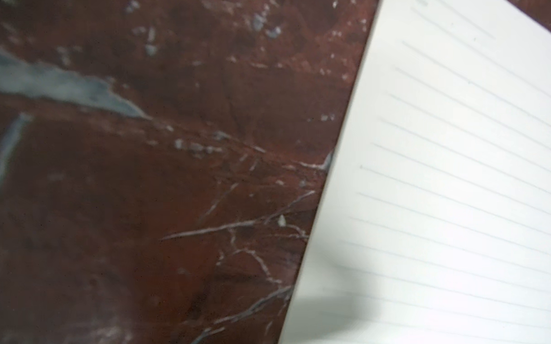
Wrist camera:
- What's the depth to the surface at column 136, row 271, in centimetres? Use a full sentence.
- The surface at column 136, row 271 lies at roughly 9.0 centimetres from the camera.
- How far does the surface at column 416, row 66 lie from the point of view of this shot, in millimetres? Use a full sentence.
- The range from the camera to the surface at column 416, row 66 is 98 millimetres.
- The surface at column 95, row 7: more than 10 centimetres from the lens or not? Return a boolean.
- False
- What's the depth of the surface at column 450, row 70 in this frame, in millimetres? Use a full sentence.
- In camera coordinates, the surface at column 450, row 70 has a depth of 100 millimetres.
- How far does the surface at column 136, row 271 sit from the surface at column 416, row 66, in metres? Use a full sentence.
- A straight line from the surface at column 416, row 66 to the surface at column 136, row 271 would be 0.103 metres long.
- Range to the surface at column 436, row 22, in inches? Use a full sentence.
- The camera is separated from the surface at column 436, row 22 by 3.8 inches.
